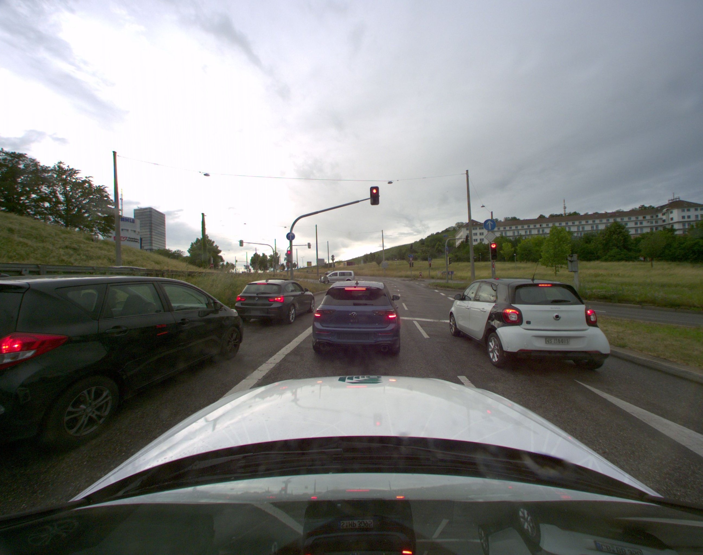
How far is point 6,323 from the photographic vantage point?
235 cm

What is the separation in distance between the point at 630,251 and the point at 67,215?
117 meters

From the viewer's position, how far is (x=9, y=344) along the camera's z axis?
7.02ft

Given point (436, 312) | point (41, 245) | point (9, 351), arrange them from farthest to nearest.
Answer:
point (41, 245) → point (436, 312) → point (9, 351)

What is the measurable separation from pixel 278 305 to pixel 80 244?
105 feet

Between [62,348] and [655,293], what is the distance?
2169cm

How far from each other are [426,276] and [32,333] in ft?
177

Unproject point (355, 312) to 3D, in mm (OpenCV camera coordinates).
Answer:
(-17, 663, 4776)

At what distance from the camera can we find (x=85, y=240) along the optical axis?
101ft

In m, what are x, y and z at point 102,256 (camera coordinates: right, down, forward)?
(-25.22, -1.94, 26.17)

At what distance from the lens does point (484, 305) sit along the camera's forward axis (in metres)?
5.04

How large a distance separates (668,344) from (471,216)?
24.0 metres

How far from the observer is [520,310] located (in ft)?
14.1

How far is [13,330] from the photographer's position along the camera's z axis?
2.09 metres

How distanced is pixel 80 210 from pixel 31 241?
19834mm

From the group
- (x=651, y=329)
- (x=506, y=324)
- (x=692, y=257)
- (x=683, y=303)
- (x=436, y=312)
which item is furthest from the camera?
(x=692, y=257)

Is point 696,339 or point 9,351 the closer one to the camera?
point 9,351

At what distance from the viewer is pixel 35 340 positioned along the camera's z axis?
2.21 metres

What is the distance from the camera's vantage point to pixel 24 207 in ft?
109

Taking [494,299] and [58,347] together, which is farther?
[494,299]

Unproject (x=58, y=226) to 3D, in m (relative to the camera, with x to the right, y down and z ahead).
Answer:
(-36.17, -5.93, 31.90)

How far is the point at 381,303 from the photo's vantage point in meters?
4.93

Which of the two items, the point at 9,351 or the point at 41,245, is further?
the point at 41,245
